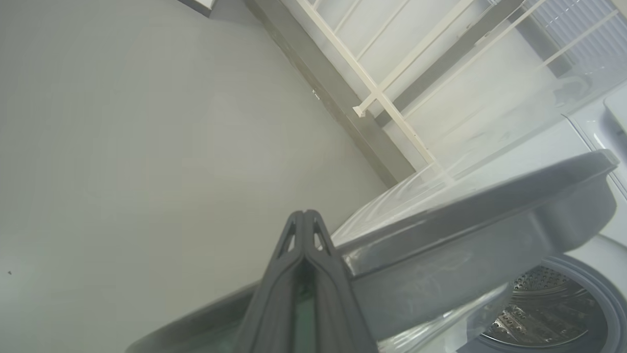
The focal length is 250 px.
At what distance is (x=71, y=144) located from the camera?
0.610 m

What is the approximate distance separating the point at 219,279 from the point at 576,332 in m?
0.761

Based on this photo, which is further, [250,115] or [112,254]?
[250,115]

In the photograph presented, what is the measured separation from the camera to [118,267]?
54.3 centimetres

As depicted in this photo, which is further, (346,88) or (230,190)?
(346,88)

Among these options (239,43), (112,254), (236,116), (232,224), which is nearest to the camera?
(112,254)

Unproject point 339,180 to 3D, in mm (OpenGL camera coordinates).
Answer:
(116, -17, -1090)

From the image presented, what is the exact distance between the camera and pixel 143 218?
61.9 centimetres

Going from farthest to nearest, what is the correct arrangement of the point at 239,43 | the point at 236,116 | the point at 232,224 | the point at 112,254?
the point at 239,43 > the point at 236,116 > the point at 232,224 > the point at 112,254

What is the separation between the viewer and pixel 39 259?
0.479m

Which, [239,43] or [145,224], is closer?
[145,224]

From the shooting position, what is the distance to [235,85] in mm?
1052

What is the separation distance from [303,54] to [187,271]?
1.157 meters

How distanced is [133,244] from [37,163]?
0.295 meters

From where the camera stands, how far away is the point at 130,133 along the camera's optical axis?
2.312 feet

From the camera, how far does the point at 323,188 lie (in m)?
1.002

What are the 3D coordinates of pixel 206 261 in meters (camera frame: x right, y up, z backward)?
(-0.271, -0.218, -0.641)

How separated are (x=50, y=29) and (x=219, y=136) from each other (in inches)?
23.85

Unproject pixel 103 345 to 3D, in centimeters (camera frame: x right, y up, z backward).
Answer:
(-40.3, -32.5, -46.6)

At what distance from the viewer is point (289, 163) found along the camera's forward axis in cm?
98.5

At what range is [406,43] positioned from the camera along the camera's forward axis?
103.5 cm

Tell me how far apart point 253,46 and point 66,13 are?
744mm

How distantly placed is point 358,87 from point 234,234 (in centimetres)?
99.1
